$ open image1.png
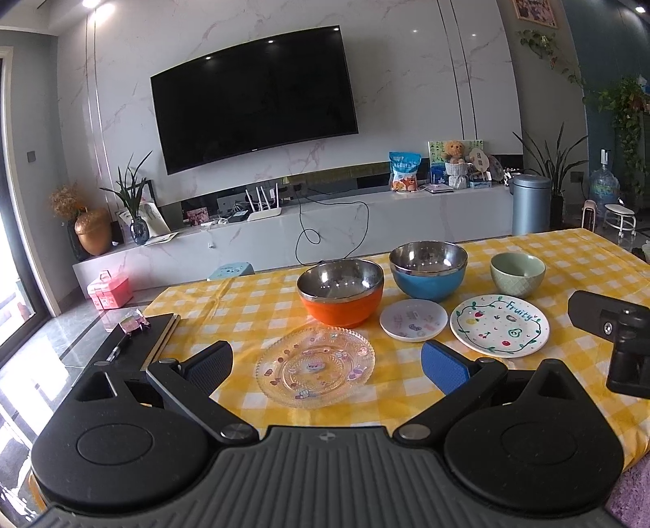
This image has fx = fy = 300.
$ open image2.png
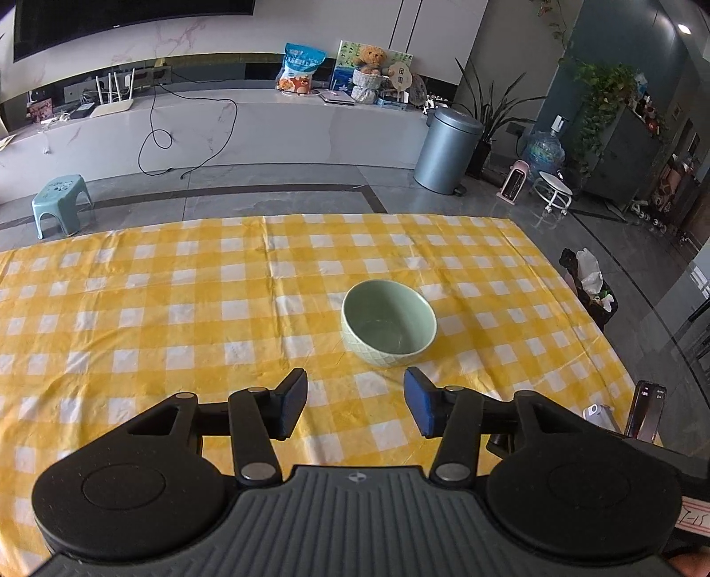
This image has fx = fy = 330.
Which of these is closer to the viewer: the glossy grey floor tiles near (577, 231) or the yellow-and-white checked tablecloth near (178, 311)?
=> The yellow-and-white checked tablecloth
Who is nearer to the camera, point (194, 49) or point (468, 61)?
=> Point (194, 49)
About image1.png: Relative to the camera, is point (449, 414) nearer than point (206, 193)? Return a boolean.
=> True
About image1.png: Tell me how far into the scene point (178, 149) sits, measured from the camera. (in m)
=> Approximately 1.57 m
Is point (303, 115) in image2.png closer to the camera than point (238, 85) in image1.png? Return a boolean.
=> True
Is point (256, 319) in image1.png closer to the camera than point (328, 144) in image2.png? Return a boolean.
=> True
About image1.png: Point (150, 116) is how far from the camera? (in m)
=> Approximately 1.55 m
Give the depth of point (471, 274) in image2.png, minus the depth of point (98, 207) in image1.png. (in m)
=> -1.30 m
